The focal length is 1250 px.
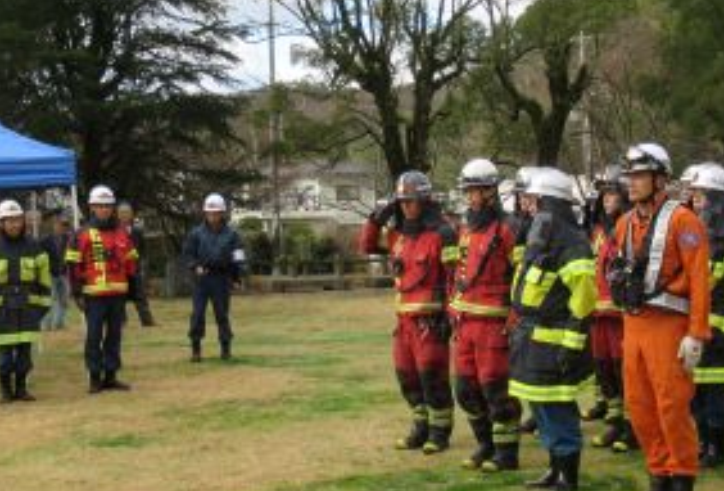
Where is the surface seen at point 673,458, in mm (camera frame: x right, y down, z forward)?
(1678, 1144, 6835)

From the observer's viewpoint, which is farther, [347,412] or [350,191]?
[350,191]

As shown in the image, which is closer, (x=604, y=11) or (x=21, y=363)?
(x=21, y=363)

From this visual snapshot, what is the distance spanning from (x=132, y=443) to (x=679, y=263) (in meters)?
5.00

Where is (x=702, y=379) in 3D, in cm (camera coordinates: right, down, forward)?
(221, 86, 822)

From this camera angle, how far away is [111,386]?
1326cm

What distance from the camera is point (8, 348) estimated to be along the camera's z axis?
1262 centimetres

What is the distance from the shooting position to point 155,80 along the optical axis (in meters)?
33.2

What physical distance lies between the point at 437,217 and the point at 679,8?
2891 centimetres

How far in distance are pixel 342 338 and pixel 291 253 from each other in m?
18.8

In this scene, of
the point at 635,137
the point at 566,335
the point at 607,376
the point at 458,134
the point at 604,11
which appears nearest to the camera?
the point at 566,335

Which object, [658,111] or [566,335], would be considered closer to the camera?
[566,335]

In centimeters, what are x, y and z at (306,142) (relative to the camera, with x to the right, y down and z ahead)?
(-152, -282, 3429)

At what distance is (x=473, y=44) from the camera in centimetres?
3352

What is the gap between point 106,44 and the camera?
108ft

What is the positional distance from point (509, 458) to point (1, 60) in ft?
84.7

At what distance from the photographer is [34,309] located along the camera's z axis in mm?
12597

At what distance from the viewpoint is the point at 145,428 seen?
1075 cm

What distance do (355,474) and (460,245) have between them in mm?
1832

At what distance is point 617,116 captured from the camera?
4576 centimetres

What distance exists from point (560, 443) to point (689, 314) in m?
1.33

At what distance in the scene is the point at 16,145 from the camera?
14898mm

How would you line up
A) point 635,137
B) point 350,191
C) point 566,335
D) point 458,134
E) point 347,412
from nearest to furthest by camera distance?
point 566,335 → point 347,412 → point 458,134 → point 635,137 → point 350,191
